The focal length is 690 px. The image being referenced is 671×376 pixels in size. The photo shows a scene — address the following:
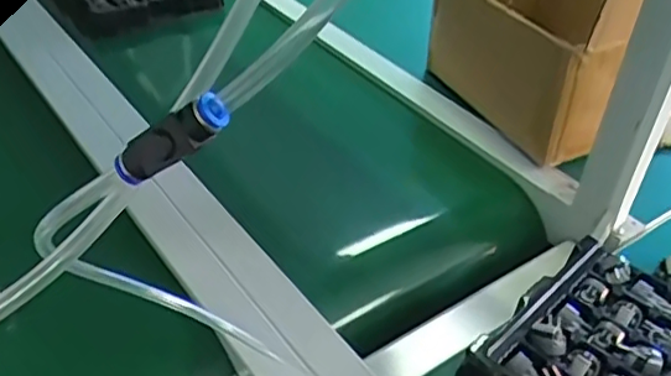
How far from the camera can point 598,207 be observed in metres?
0.701

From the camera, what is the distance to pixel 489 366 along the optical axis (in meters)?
0.530

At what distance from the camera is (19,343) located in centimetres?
59.7

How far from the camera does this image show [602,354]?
548 mm

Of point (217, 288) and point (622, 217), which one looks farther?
point (622, 217)

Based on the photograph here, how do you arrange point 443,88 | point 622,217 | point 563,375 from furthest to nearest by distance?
point 443,88
point 622,217
point 563,375

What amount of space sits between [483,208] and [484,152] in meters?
0.066

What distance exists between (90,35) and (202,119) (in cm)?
89.9

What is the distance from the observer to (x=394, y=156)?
2.960 feet

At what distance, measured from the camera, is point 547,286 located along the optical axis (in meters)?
0.593

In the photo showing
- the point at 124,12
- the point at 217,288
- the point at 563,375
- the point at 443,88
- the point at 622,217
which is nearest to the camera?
the point at 563,375

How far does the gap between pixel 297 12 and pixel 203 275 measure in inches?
20.59

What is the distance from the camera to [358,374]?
0.546 metres

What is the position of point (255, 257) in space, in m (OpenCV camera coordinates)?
(-0.073, 0.064, 0.634)

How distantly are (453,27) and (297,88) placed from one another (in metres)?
0.232

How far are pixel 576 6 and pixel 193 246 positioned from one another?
1.526 feet

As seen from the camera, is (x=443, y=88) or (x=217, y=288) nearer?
(x=217, y=288)

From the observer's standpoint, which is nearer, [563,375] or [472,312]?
[563,375]

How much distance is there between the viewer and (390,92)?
0.895 metres

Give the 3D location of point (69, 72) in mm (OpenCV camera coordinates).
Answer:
(-341, -149, 886)

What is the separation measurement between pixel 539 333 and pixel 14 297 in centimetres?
41.1

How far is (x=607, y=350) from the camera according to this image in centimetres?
55.1

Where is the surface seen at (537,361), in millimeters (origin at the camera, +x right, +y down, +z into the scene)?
(158, 136, 539)
